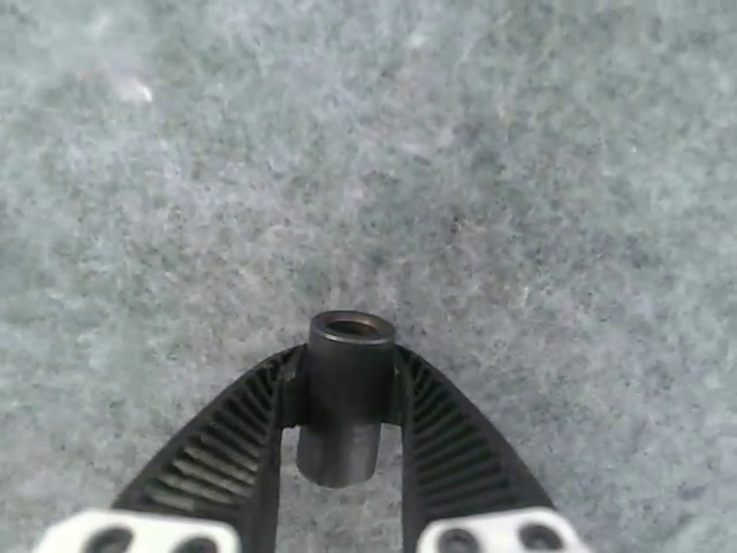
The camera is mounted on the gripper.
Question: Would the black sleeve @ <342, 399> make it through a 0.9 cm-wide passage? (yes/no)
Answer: no

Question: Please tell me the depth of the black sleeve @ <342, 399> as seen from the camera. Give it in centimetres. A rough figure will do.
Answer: 11 cm.

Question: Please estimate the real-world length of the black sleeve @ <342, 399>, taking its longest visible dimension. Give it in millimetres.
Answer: 37 mm or so.

